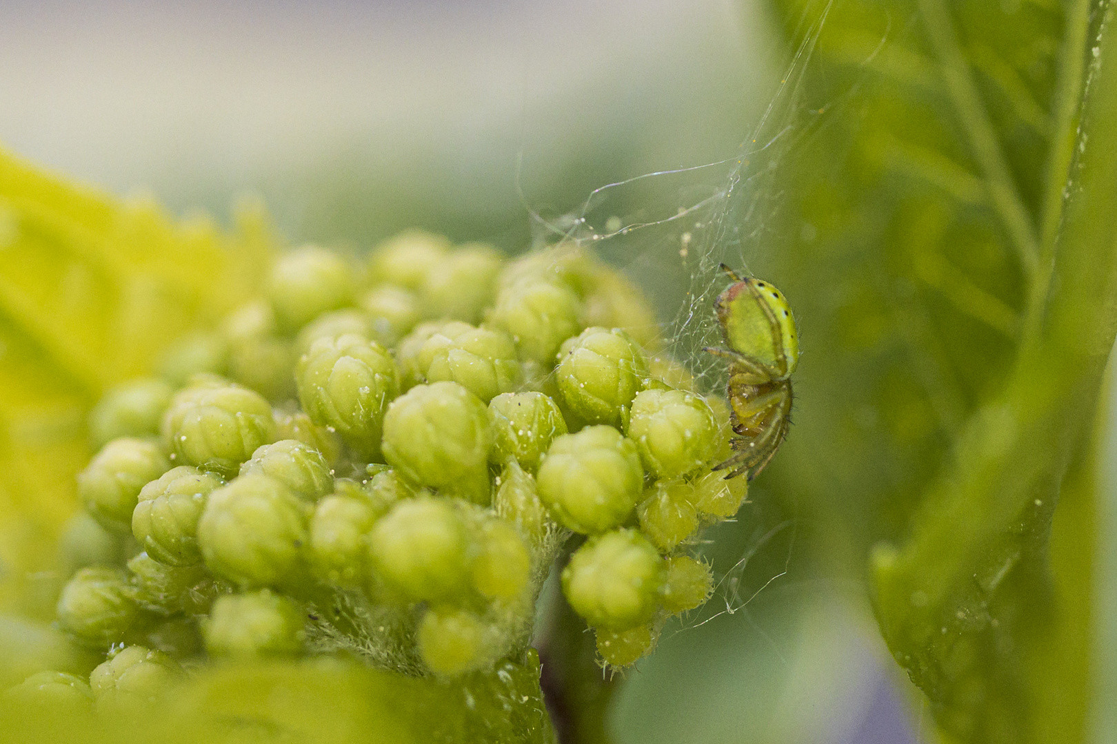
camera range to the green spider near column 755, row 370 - 33 mm
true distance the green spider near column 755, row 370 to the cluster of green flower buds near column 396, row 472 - 10 mm
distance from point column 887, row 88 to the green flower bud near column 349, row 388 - 24 mm
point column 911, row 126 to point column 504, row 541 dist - 26 mm
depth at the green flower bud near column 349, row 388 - 34 mm
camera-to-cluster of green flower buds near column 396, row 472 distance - 33 mm
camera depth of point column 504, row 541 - 31 mm
